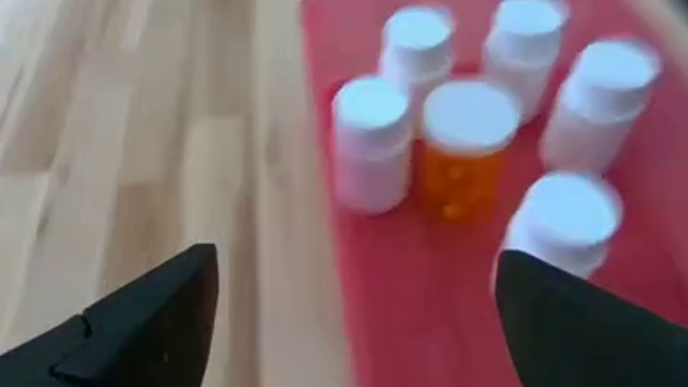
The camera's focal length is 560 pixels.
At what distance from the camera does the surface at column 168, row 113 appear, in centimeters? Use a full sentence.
In camera coordinates, the surface at column 168, row 113 has a depth of 37.5cm.
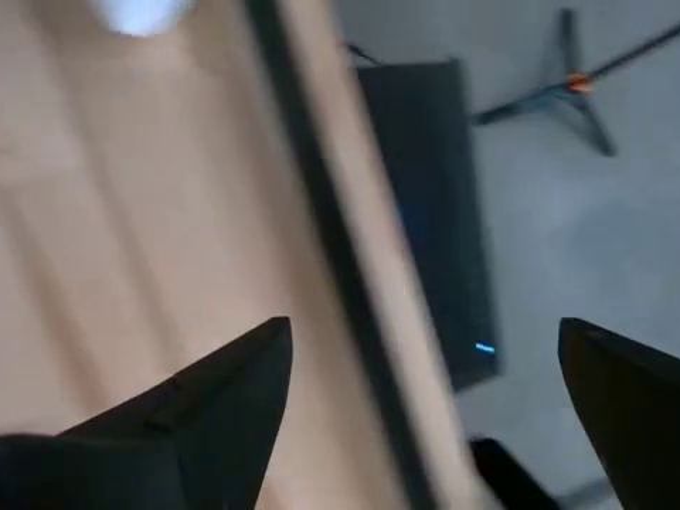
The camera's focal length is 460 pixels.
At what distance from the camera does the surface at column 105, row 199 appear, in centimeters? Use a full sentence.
In camera coordinates, the surface at column 105, row 199 has a depth of 24.3cm.
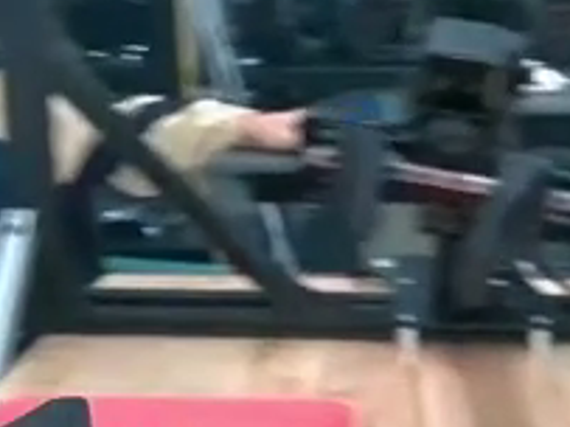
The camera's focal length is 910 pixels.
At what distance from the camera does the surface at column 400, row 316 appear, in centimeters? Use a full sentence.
In camera coordinates, the surface at column 400, row 316 has a depth of 77.1cm.
